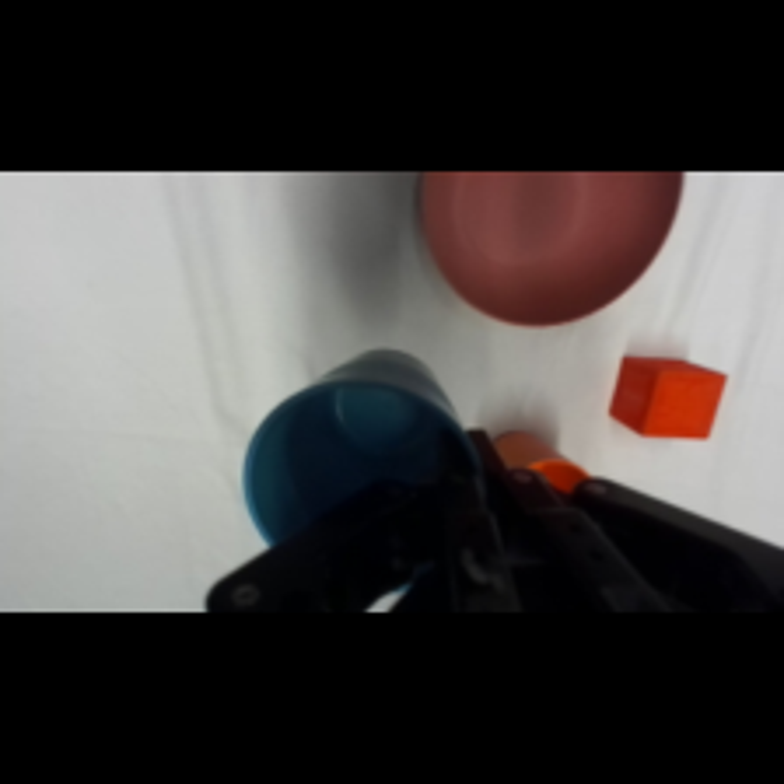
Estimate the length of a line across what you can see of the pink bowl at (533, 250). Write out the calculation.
Actual size ≈ 15.9 cm
Opposite edges: (432, 248), (659, 248)
Size in pixels = 659 - 432 = 227 px
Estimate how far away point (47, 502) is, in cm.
40.1
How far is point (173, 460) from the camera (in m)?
0.393
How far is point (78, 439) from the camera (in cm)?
38.4
